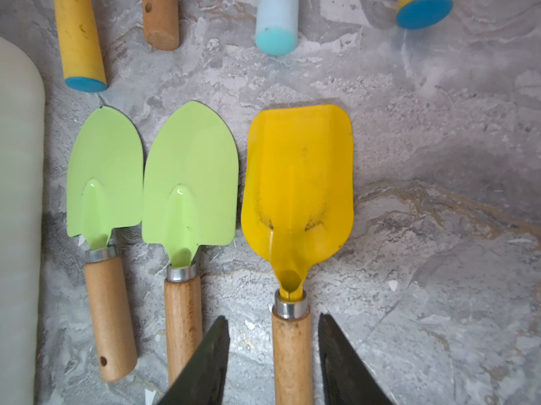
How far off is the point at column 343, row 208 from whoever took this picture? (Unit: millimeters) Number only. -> 123
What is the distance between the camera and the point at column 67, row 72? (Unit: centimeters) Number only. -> 16.7
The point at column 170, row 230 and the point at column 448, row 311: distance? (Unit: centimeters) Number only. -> 17.7
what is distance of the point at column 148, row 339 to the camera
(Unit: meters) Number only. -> 0.182
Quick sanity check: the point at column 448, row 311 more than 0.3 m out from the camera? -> No.
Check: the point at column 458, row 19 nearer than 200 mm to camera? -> Yes.
